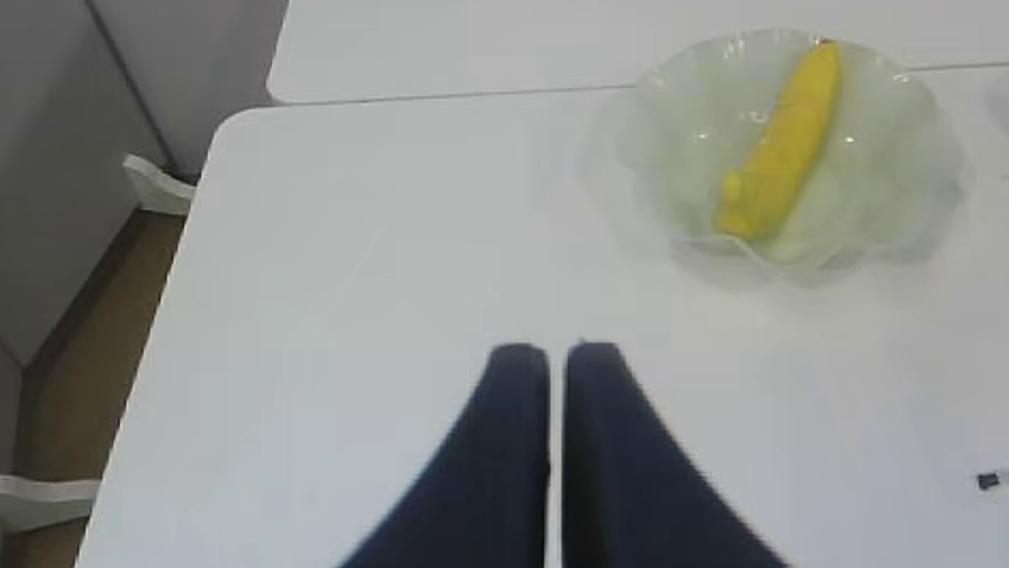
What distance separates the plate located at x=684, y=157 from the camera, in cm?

73.8 cm

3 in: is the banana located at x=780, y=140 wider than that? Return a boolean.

false

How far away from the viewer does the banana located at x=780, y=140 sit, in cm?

70.1 cm

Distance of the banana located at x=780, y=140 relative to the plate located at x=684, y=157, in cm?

7.0 cm

